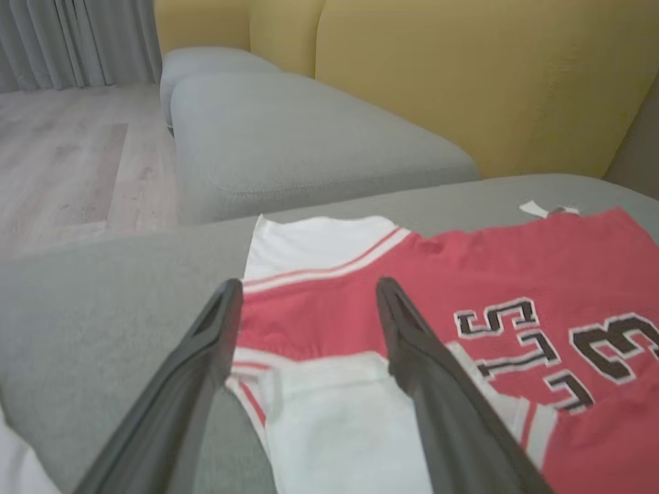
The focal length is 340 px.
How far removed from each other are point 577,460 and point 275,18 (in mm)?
2133

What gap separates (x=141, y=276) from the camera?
0.26 m

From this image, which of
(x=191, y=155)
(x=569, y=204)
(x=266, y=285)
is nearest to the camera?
(x=266, y=285)

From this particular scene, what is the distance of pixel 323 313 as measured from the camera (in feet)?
0.75

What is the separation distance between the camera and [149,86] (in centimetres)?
279.5

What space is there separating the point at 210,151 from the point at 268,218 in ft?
1.07

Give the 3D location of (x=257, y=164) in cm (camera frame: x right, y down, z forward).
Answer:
(-12.0, -13.7, 55.5)

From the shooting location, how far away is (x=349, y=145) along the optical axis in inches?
24.91

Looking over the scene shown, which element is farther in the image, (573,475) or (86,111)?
(86,111)

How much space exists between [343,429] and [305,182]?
43.7 centimetres

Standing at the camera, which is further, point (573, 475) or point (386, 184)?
point (386, 184)

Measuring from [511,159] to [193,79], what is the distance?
1.07 metres

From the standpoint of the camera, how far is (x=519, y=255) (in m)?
0.31

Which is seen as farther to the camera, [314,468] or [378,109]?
[378,109]

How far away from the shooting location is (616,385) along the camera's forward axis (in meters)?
0.20

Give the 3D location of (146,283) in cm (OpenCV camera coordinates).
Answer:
(-14.5, 2.9, 25.6)

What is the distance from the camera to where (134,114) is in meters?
2.07

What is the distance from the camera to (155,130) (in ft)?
5.94

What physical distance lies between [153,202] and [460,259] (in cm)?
112.7

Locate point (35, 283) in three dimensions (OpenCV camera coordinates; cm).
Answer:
(-24.3, 2.9, 25.5)

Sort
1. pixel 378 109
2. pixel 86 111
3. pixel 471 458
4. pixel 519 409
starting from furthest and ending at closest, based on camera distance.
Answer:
pixel 86 111
pixel 378 109
pixel 519 409
pixel 471 458

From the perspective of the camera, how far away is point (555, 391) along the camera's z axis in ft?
0.64

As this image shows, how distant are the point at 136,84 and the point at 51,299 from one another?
3379 mm
